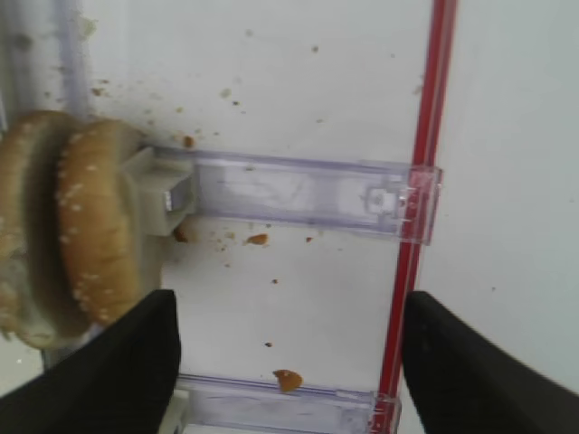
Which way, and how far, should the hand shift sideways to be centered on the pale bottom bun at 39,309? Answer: left by 8.4 cm
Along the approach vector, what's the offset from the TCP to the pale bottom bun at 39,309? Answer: roughly 2.7 cm
